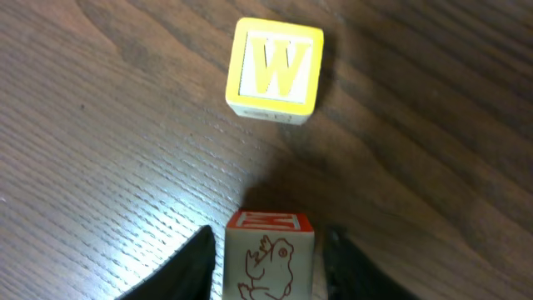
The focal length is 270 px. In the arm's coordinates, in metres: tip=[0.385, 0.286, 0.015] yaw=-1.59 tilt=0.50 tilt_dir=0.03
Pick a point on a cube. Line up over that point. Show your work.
Cube: at (276, 51)
Spot straight below the gripper: (263, 248)
Offset right in the image ≈ 0.005 m
Offset up in the image ≈ 0.067 m
Image right, in the arm's axes = (cos(yaw), sin(yaw)) = (cos(-1.59), sin(-1.59)) = (-0.019, -1.000)
Image up, in the arm's axes = (-sin(yaw), cos(yaw)) = (1.000, -0.019)
Move = offset right * image right + offset up * image up = 0.005 * (-0.019, -1.000) + 0.067 * (1.000, -0.019) = (0.067, -0.006) m
Target = tip + move = (0.385, 0.286) + (0.067, -0.006) = (0.452, 0.280) m
Length of the move = sqrt(0.067^2 + (-0.006)^2) = 0.067 m
Already lined up (within 0.02 m)? 0.067 >= 0.02, so no
